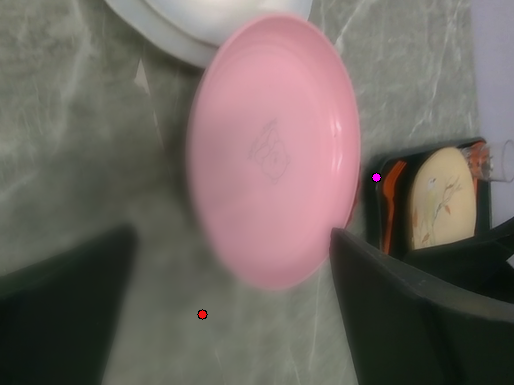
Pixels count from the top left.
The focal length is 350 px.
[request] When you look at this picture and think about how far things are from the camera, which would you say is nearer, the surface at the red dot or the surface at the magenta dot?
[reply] The surface at the red dot.
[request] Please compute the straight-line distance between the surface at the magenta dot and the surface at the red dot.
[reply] 9.4 in.
